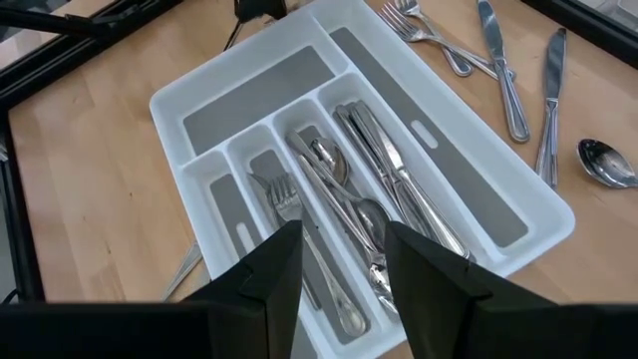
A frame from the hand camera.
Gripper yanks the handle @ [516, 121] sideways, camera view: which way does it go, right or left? left
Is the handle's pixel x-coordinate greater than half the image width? yes
